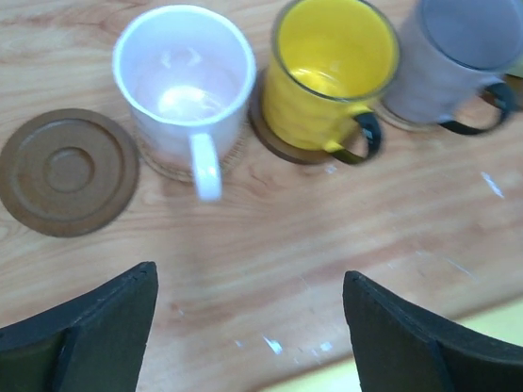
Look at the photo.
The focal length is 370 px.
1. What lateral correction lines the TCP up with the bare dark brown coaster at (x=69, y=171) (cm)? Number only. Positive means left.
+15.1
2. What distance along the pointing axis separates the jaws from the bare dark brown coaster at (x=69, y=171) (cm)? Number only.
14.4
